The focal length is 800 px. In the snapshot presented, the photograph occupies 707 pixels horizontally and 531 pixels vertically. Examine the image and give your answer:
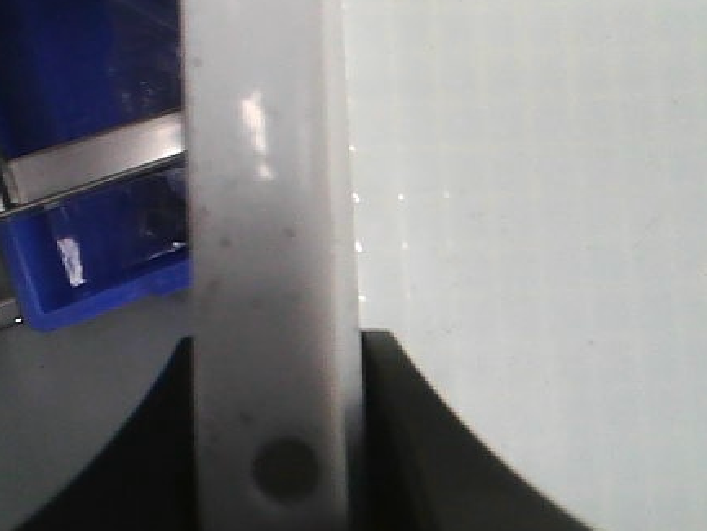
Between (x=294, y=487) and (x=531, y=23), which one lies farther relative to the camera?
(x=531, y=23)

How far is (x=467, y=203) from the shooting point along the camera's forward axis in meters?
0.309

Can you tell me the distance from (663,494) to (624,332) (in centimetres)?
6.0

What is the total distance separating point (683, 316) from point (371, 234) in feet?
0.400

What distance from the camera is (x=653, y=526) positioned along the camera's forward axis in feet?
1.042

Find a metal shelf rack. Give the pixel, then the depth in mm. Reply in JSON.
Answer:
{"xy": [93, 165], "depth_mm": 413}

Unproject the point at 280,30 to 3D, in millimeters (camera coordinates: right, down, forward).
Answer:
(-8, -25, 82)

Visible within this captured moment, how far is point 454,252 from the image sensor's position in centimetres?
30.8

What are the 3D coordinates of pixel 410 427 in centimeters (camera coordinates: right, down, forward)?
(0.6, 1.8, 9.2)

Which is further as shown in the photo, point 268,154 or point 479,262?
point 479,262

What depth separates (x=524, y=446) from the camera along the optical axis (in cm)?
31.2

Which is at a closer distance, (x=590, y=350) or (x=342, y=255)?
(x=342, y=255)

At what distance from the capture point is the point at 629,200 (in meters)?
0.318

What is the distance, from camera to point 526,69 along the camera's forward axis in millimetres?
308

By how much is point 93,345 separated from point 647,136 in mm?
822

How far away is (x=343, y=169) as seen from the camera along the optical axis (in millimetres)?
89

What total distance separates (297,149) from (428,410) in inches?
1.36

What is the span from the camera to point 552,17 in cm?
30.9
